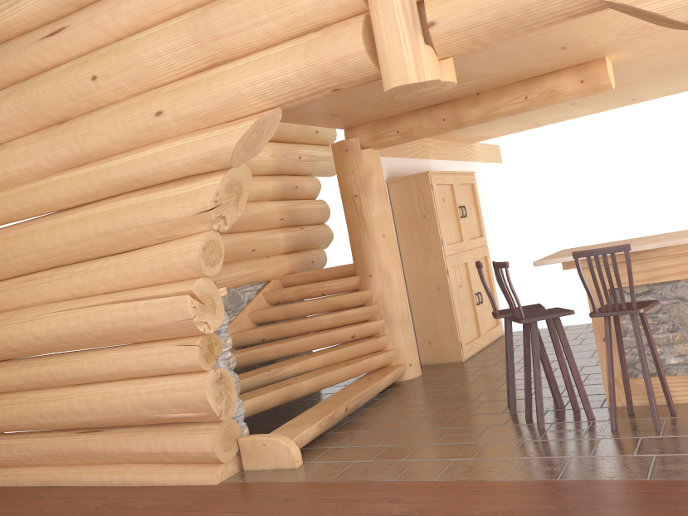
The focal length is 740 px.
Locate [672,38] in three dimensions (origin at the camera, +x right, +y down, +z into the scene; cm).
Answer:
(312, -208, 706)

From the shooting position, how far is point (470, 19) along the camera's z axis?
4.53 metres

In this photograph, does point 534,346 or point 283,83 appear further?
point 534,346

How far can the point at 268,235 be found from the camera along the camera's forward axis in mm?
9050

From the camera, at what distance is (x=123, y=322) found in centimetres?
604

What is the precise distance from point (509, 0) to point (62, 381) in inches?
193

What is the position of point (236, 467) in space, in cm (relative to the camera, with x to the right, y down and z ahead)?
(-88, 172, 602)

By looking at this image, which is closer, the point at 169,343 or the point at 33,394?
the point at 169,343

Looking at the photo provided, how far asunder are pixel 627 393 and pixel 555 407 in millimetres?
760

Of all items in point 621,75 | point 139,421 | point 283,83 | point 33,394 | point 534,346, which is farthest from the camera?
point 621,75

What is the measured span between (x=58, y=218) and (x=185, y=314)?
1710 millimetres

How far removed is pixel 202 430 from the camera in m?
5.90

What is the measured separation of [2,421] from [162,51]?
389 centimetres

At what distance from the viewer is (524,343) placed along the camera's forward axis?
596 centimetres

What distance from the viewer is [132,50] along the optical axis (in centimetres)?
578

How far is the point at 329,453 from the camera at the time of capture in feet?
20.0

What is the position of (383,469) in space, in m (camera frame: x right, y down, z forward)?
(0.29, 1.55, 5.42)

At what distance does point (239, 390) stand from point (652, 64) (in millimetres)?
5796

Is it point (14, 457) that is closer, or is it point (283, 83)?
point (283, 83)

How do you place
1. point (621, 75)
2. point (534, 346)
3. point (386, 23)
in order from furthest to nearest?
point (621, 75) > point (534, 346) > point (386, 23)

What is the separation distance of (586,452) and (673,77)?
21.0 ft

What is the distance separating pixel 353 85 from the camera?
511 centimetres

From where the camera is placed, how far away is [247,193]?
19.8 feet
